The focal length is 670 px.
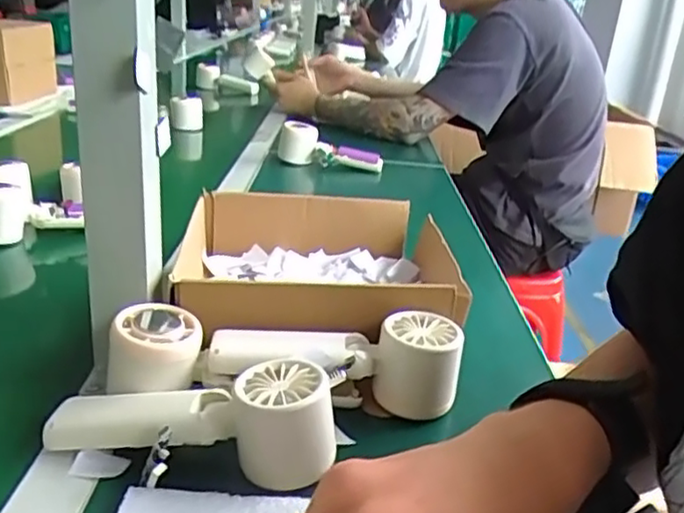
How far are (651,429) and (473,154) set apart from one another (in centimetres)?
133.7

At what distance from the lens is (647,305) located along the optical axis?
310 millimetres

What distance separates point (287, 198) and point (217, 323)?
225 millimetres

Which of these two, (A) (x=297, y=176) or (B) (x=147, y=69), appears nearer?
(B) (x=147, y=69)

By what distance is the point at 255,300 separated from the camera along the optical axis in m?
0.454

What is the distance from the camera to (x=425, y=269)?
24.60 inches

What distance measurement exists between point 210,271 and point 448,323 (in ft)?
0.801

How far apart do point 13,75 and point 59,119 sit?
12.8 centimetres

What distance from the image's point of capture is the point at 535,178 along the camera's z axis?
135.2cm

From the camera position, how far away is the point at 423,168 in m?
1.165

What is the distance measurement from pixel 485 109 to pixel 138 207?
2.677 feet

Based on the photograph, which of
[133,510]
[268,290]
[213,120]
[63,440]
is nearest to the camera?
[133,510]

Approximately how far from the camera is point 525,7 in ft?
4.171

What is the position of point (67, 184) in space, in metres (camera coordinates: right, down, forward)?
(-0.320, -0.084, 0.784)

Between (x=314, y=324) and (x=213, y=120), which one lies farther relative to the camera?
(x=213, y=120)

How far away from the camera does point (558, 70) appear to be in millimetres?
1271

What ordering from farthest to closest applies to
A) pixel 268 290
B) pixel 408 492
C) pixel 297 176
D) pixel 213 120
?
1. pixel 213 120
2. pixel 297 176
3. pixel 268 290
4. pixel 408 492

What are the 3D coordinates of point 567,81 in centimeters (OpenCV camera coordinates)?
(43.0, -33.3, 128.1)

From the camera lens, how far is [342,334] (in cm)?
46.2

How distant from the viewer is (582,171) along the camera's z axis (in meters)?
1.361

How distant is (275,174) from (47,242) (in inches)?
15.14

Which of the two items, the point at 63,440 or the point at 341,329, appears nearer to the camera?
the point at 63,440

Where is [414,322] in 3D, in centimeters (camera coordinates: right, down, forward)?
(5.0, 4.6, 46.3)
